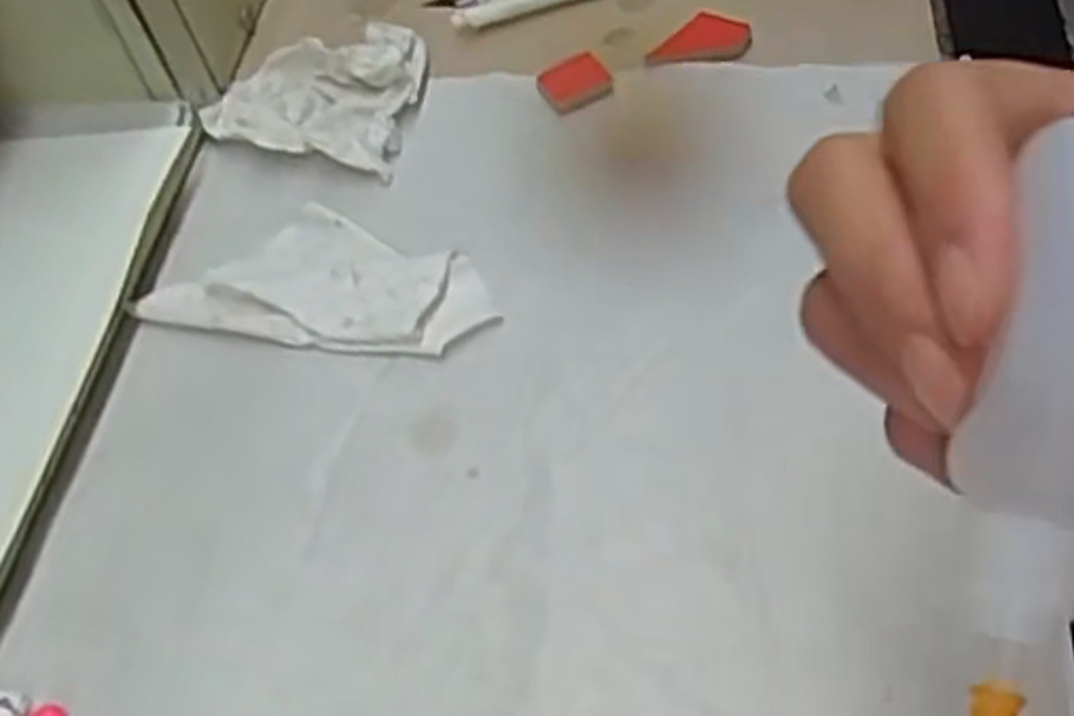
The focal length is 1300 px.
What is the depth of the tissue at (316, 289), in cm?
39.0
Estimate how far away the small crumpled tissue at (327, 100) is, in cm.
44.4
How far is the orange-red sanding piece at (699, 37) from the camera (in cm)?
45.5
